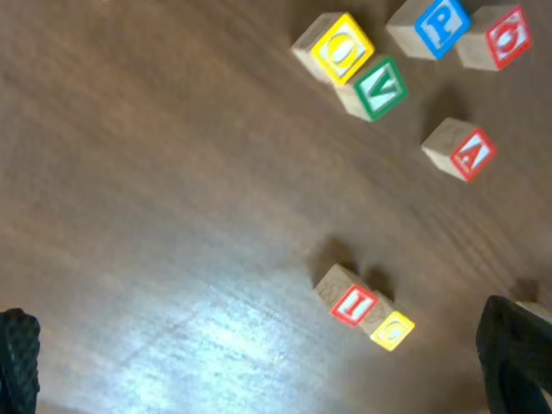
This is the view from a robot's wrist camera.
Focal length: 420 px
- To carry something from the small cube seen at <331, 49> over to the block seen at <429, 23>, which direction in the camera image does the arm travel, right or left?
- Right
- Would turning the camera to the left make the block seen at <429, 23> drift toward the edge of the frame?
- Yes
